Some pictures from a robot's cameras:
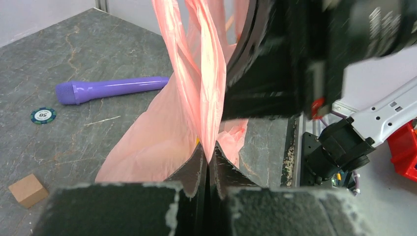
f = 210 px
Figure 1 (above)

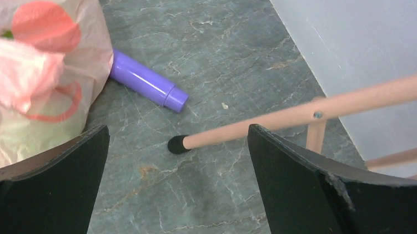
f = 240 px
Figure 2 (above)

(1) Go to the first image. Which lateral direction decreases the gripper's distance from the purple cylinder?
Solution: left
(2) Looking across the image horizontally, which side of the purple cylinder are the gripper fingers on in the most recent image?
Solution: right
